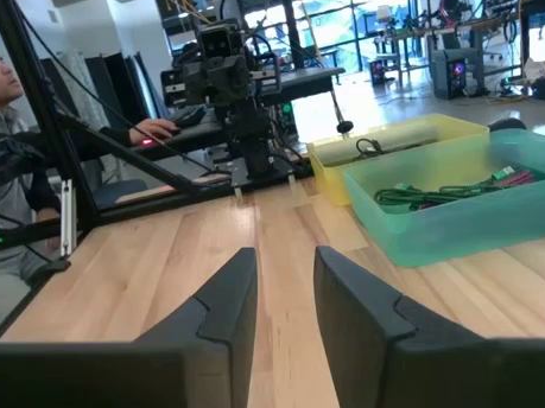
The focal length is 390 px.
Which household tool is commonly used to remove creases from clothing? A clothes iron.
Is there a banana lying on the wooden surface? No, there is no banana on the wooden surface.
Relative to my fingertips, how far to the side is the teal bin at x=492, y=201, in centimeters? Right 22.2 cm.
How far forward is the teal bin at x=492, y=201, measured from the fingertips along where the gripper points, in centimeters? About 24.8 cm.
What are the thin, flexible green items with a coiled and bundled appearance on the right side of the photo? They appear to be bundled cables.
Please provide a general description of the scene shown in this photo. The photo shows a light wooden work surface in a bright indoor workspace, viewed from between the dark jaws of a gripper. Two open plastic containers stand on the right, and a black frame with mechanical equipment is mounted beyond the surface. A person sits at the left edge, and further workstations and large windows are visible in the background.
